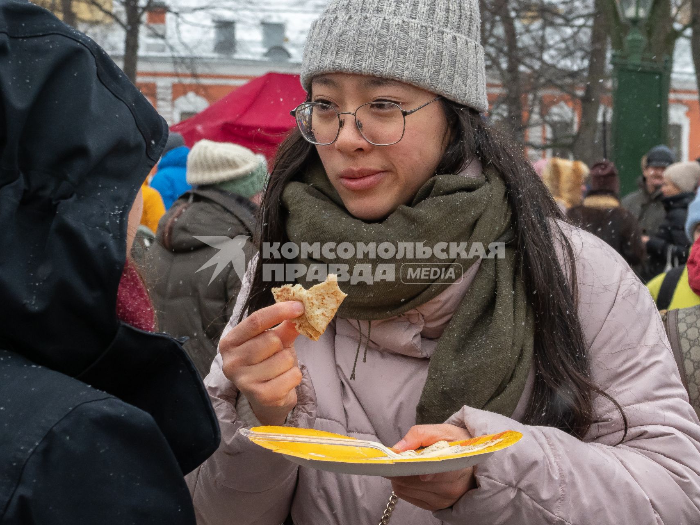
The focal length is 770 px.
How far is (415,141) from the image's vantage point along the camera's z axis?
195 centimetres

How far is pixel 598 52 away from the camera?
1509cm

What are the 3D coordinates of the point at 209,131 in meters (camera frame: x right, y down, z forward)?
(-1.33, -1.24, 7.30)

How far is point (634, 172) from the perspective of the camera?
972 centimetres

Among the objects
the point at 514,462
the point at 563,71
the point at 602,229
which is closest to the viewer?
the point at 514,462

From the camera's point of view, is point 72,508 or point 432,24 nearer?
point 72,508

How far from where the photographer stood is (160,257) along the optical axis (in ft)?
14.5

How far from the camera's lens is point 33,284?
1.14m

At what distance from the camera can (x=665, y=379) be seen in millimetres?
1747

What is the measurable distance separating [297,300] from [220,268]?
108 inches

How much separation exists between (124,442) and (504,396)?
91 cm

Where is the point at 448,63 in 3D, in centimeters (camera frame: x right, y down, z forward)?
(25, -51, 199)

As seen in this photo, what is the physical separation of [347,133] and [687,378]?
1524mm

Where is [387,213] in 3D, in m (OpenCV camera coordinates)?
(0.10, -0.12, 1.99)

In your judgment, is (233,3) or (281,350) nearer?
(281,350)

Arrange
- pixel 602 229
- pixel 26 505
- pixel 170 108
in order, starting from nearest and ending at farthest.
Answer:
pixel 26 505 → pixel 602 229 → pixel 170 108

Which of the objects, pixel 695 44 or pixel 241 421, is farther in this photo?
pixel 695 44

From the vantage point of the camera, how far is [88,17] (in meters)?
23.7

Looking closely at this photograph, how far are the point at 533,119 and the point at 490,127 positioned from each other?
20252 millimetres

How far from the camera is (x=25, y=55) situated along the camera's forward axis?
116 centimetres

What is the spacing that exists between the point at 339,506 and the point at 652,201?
22.3 ft

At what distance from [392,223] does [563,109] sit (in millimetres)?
21603

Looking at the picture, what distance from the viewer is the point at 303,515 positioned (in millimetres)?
1871
